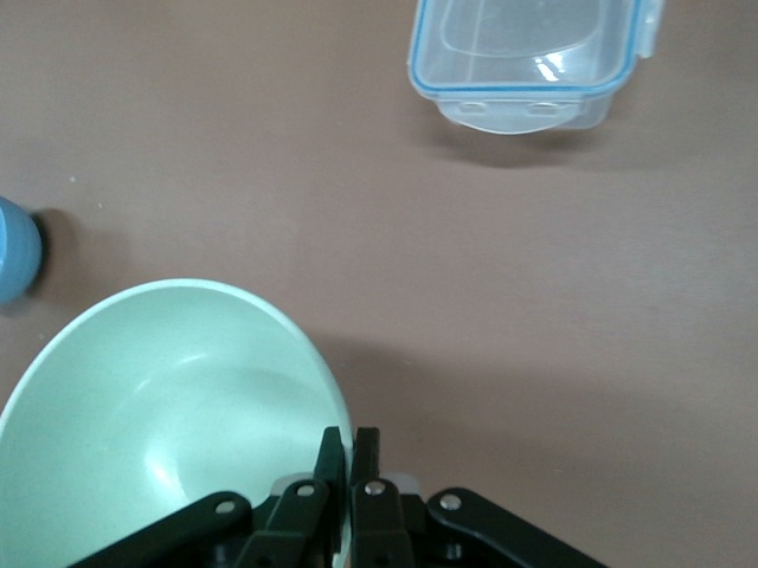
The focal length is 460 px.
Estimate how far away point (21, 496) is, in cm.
16.9
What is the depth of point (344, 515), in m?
0.138
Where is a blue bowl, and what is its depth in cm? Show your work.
Position in the image: (19, 236)
Edge pixels: (21, 208), (21, 294)
Size in the image = 294 - 208 = 86 px
True size ≈ 9.4 cm
Distance from the camera = focal length * true size / size in the image = 460 * 9.4 / 86 = 50.3 cm
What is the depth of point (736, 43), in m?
0.282
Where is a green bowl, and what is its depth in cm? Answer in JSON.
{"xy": [182, 391], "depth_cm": 20.0}
